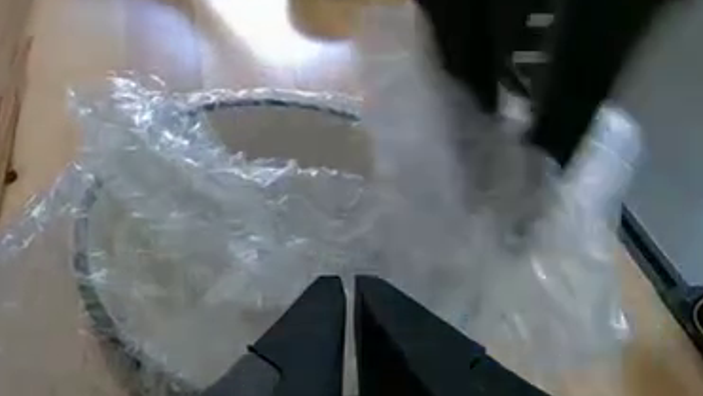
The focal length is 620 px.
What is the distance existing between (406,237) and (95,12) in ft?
1.132

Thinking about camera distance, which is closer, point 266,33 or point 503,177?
point 503,177

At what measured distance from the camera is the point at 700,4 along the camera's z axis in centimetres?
240.0

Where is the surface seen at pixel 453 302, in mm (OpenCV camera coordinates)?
(18, 19, 114)

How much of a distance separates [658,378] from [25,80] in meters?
0.336

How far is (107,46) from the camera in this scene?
0.357 m

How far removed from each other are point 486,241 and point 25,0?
379mm

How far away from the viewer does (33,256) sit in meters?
0.232

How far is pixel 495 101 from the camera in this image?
10.8cm

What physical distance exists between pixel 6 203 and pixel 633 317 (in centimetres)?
27.7

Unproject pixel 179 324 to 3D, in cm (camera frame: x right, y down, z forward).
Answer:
(-3.5, 2.6, 12.1)

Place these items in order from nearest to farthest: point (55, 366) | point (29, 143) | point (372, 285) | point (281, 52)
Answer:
point (372, 285), point (55, 366), point (29, 143), point (281, 52)

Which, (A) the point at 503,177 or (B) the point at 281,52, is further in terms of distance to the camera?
(B) the point at 281,52

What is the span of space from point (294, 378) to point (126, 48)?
33.8 cm

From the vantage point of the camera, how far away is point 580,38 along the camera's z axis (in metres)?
0.100

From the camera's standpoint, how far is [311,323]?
83 millimetres

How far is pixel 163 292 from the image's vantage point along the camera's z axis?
12.4 centimetres

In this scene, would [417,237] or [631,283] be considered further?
[631,283]

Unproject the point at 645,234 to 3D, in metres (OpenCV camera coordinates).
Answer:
(0.145, 0.018, 0.318)

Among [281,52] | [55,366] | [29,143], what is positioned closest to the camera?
[55,366]

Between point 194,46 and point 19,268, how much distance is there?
0.193 m

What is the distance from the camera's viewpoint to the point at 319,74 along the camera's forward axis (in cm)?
37.3

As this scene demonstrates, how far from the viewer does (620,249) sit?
30.7 centimetres
